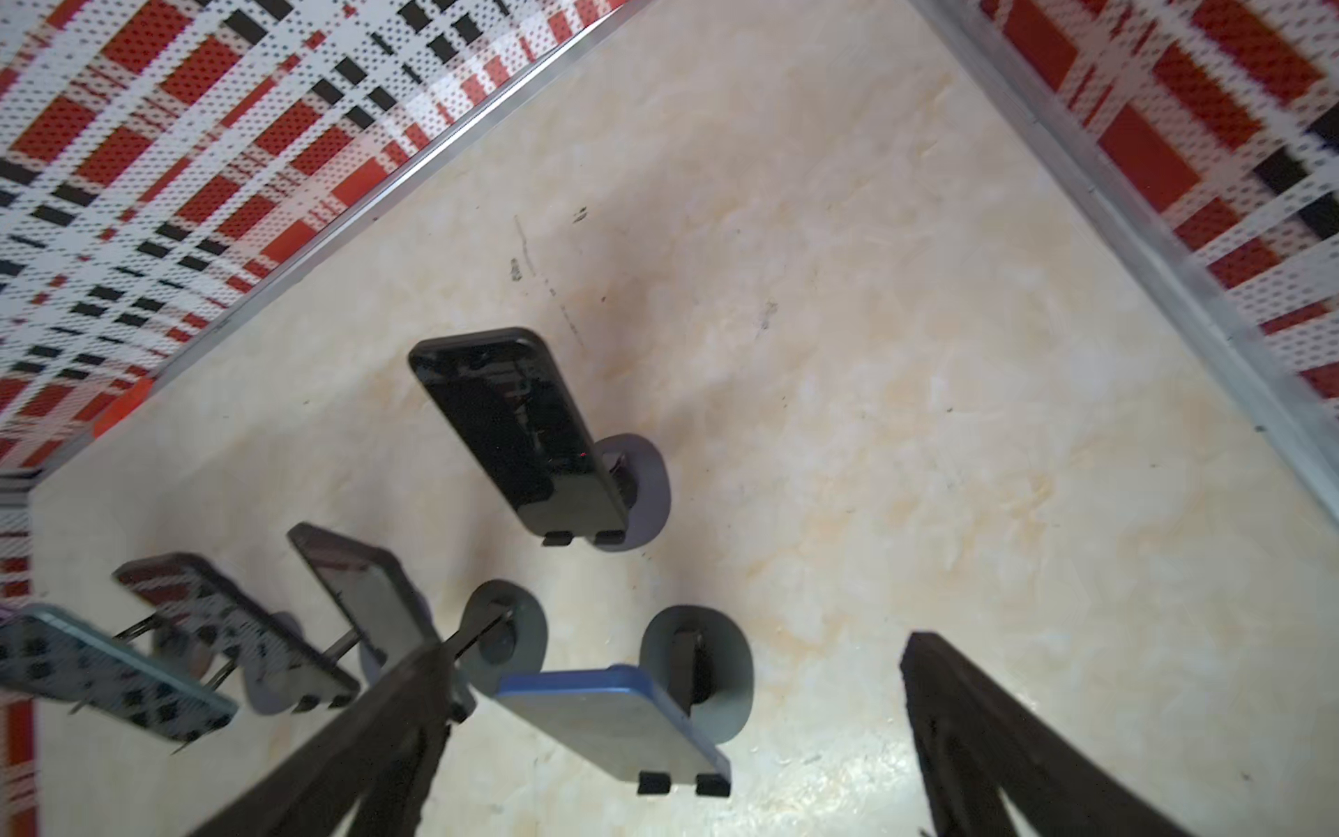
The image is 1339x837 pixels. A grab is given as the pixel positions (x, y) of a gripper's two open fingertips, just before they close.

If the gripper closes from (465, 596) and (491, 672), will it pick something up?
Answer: Yes

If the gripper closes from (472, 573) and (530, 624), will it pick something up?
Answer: No

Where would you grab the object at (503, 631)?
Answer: [[453, 616], [513, 658]]

